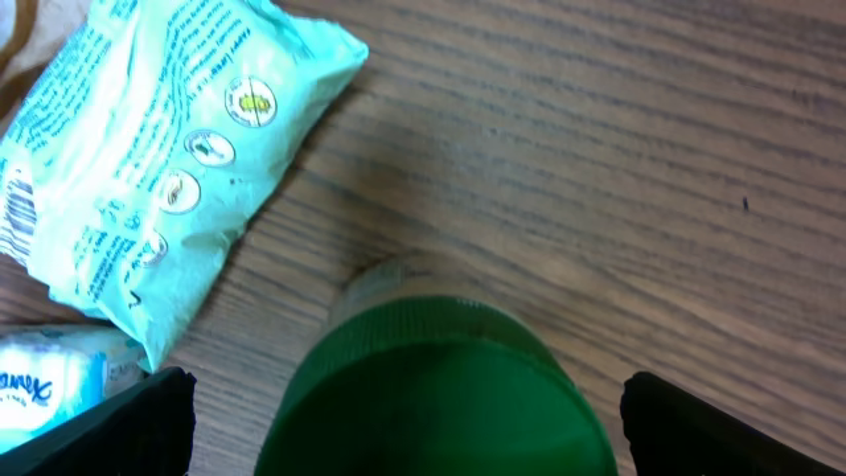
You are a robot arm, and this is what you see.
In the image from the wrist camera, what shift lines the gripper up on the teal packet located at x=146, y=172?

left 8 cm; up 4 cm

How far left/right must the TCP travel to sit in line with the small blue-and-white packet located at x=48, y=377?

left 11 cm

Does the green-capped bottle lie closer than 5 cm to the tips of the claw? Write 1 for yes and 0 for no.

1

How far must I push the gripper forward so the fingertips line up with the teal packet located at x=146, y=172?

5 cm

